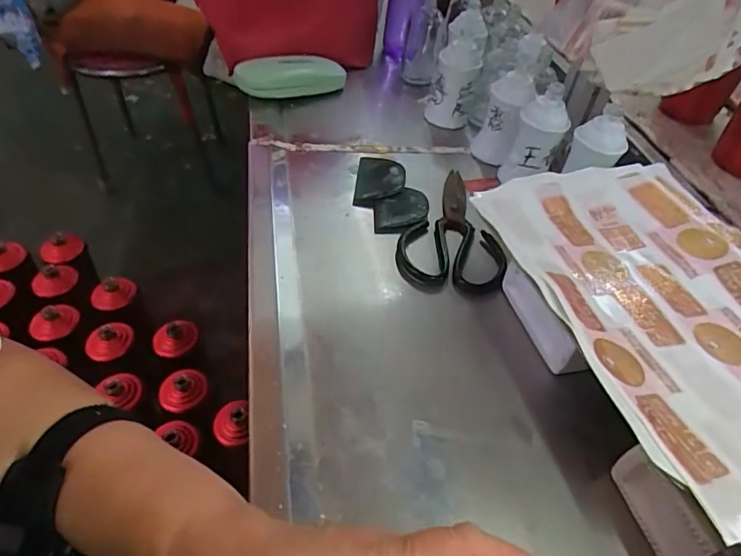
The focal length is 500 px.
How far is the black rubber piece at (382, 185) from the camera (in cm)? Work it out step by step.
Edges: (355, 182), (405, 182)
Actual span across the view: about 5.5 cm
Apparent span = 405 - 355 = 50 px
Depth = focal length * actual span / apparent span = 500 * 5.5 / 50 = 55.0 cm
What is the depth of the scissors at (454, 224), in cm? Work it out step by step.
Edges: (455, 170), (455, 287)
Actual span across the view: about 12.6 cm
Apparent span = 287 - 170 = 117 px
Depth = focal length * actual span / apparent span = 500 * 12.6 / 117 = 53.8 cm
